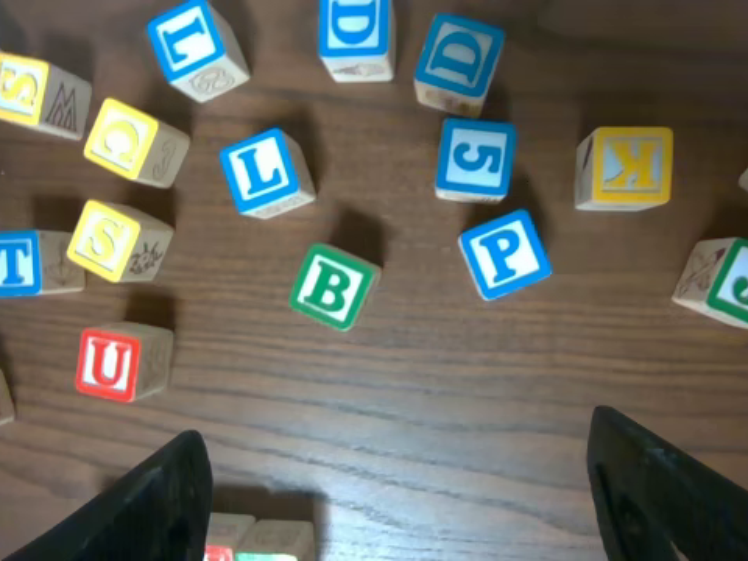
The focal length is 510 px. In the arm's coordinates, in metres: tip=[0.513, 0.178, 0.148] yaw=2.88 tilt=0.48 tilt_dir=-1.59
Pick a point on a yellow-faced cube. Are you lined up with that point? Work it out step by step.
Yellow-faced cube: pixel (625, 153)
Going straight down, the gripper lands at: (422, 361)
Error right in the picture: about 0.083 m
Error up in the picture: about 0.088 m
Picture right, in the arm's axes = (cos(yaw), sin(yaw)) = (cos(2.88), sin(2.88)) = (-0.966, 0.259)
Picture up, in the arm's axes = (-sin(yaw), cos(yaw)) = (-0.259, -0.966)
Move = error right * picture right + error up * picture up = 0.083 * (-0.966, 0.259) + 0.088 * (-0.259, -0.966) = (-0.103, -0.064) m
New position = tip + move = (0.513, 0.178) + (-0.103, -0.064) = (0.410, 0.114) m
Distance to move = sqrt((-0.103)^2 + (-0.064)^2) = 0.121 m
Lined up (within 0.02 m)? 0.121 >= 0.02, so no
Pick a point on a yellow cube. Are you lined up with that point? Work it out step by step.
Yellow cube: pixel (119, 242)
Going straight down, the gripper lands at: (422, 361)
Error right in the picture: about -0.138 m
Error up in the picture: about 0.055 m
Picture right, in the arm's axes = (cos(yaw), sin(yaw)) = (cos(2.88), sin(2.88)) = (-0.966, 0.259)
Picture up, in the arm's axes = (-sin(yaw), cos(yaw)) = (-0.259, -0.966)
Move = error right * picture right + error up * picture up = -0.138 * (-0.966, 0.259) + 0.055 * (-0.259, -0.966) = (0.119, -0.089) m
New position = tip + move = (0.513, 0.178) + (0.119, -0.089) = (0.632, 0.089) m
Distance to move = sqrt(0.119^2 + (-0.089)^2) = 0.149 m
Lined up (within 0.02 m)? 0.149 >= 0.02, so no
